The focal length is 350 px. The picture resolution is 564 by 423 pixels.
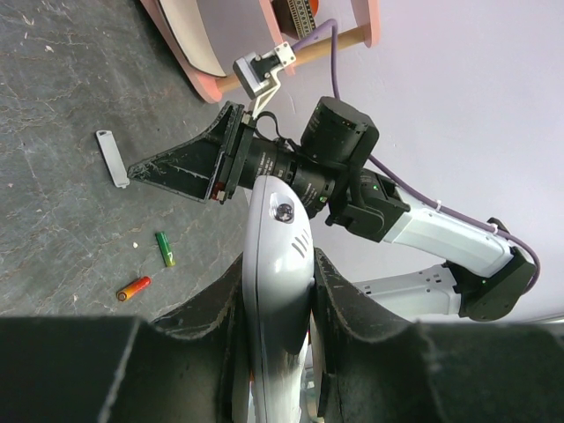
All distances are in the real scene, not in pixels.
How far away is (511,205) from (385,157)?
0.308m

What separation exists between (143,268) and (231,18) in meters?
0.667

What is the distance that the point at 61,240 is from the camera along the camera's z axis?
0.274 m

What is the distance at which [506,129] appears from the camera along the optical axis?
764mm

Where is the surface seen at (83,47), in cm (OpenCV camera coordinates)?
(-22.1, -17.9, 37.1)

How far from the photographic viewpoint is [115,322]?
1.37 inches

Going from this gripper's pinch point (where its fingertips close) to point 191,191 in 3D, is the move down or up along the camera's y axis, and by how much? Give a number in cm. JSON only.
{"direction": "up", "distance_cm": 4.0}

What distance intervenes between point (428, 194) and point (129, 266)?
2.235 ft

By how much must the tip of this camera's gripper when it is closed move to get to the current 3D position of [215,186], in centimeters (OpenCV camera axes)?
(-6.8, -4.5, 19.1)

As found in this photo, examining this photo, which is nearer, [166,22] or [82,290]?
[82,290]

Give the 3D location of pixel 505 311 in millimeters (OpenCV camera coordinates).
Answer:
(306, 139, 481)

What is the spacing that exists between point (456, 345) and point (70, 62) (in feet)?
1.384

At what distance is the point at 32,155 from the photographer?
0.885 ft

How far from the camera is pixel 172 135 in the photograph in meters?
0.525

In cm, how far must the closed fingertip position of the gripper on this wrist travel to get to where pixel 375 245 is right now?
72.1

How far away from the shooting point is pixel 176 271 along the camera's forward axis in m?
0.428

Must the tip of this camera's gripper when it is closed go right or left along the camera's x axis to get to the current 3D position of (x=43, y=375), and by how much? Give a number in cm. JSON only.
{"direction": "left", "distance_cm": 2.0}

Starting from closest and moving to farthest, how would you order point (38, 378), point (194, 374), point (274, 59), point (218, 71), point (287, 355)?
1. point (38, 378)
2. point (194, 374)
3. point (287, 355)
4. point (274, 59)
5. point (218, 71)

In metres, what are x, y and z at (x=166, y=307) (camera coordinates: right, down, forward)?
(-0.137, 0.107, 0.387)

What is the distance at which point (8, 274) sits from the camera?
0.227 m

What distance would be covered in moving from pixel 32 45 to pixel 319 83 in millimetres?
606

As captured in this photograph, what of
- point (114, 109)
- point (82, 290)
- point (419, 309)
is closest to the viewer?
point (82, 290)

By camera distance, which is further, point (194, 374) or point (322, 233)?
point (322, 233)

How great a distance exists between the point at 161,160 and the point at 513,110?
2.536 ft

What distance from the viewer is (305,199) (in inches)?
14.72

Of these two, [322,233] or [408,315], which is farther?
[322,233]

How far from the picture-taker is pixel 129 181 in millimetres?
383
